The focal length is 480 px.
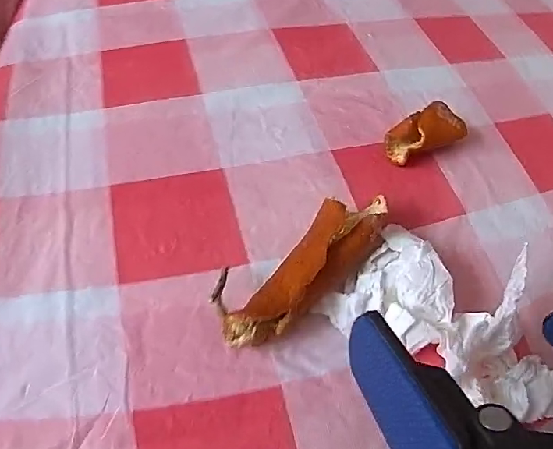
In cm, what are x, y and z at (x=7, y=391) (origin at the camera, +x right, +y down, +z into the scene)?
(-9.8, 6.7, 15.4)

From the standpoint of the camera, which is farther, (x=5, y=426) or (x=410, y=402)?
(x=5, y=426)

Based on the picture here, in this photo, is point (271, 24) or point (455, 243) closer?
point (455, 243)

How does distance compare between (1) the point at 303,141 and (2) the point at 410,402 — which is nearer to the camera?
(2) the point at 410,402

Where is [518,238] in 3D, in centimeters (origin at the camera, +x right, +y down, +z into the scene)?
(12.4, 0.9, 22.2)

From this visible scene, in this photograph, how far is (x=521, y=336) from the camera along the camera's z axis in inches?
7.58

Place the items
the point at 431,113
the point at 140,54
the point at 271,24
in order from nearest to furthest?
the point at 431,113 → the point at 140,54 → the point at 271,24

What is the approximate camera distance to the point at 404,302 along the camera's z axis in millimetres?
182

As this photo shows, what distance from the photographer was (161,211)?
0.21 metres

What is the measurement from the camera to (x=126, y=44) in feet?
0.91

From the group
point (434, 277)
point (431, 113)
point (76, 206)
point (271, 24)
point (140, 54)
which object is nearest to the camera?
point (434, 277)

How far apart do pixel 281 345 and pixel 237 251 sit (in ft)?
0.15

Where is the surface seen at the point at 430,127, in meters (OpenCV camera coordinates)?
(0.081, -0.047, 0.235)

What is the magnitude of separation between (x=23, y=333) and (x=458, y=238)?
0.643 feet

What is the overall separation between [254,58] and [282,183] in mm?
97

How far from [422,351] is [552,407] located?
0.220 ft

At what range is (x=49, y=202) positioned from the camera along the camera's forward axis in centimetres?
20.6

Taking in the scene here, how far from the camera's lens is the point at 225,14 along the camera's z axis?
303mm

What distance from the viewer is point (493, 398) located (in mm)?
168

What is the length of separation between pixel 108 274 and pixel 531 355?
18.4cm

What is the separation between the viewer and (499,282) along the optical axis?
207 millimetres

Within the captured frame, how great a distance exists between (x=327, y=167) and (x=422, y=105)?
0.08 metres

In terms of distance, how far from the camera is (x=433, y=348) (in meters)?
0.18
